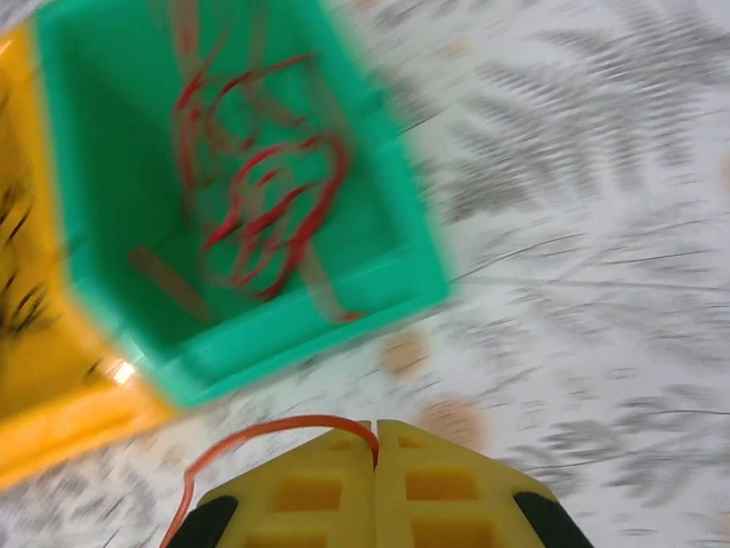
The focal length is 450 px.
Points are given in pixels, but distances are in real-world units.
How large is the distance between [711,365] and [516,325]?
0.073 meters

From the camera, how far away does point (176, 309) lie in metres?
0.185

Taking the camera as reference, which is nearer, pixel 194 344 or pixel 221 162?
pixel 194 344

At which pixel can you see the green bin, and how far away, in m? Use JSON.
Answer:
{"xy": [342, 314], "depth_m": 0.168}

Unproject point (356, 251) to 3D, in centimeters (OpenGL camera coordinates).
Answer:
(-0.6, 1.0, -21.2)

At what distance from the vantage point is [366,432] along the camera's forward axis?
0.083 meters

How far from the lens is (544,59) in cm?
22.3

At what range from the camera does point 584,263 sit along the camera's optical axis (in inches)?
7.52

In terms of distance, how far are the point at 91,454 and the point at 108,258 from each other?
11.8 centimetres

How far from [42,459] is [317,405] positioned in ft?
0.378

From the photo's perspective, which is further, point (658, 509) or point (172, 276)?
point (172, 276)

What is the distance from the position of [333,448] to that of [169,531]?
167 millimetres

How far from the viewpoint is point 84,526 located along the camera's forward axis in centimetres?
20.5

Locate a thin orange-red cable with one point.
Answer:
(262,432)

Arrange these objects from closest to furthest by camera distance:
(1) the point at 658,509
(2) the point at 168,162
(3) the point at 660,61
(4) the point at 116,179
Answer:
(1) the point at 658,509 → (4) the point at 116,179 → (3) the point at 660,61 → (2) the point at 168,162

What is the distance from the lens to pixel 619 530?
6.36 inches

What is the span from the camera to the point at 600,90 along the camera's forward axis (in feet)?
0.694

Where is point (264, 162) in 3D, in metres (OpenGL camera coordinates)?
(-0.055, 0.059, -0.235)

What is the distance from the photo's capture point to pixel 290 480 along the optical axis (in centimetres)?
7.1
